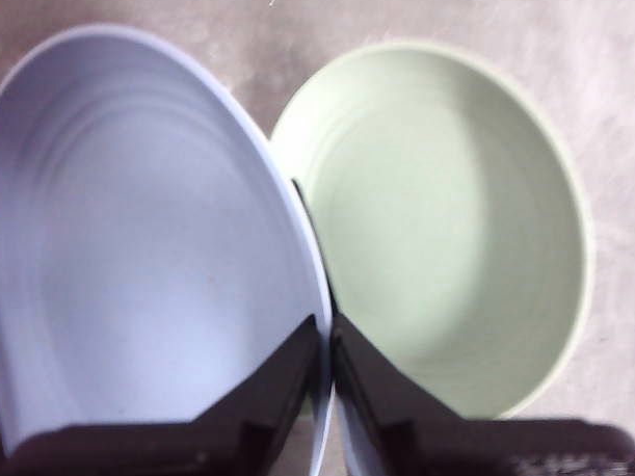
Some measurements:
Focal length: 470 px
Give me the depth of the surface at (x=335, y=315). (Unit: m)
Roughly 0.126 m.
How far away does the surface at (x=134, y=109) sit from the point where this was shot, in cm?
It's roughly 16.4 cm from the lens.
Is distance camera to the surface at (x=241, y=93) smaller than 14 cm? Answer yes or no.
No.
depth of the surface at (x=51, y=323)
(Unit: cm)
I'd estimate 20.0 cm.
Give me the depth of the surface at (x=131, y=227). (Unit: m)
0.177 m, roughly.
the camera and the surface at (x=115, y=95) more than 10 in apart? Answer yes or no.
No.
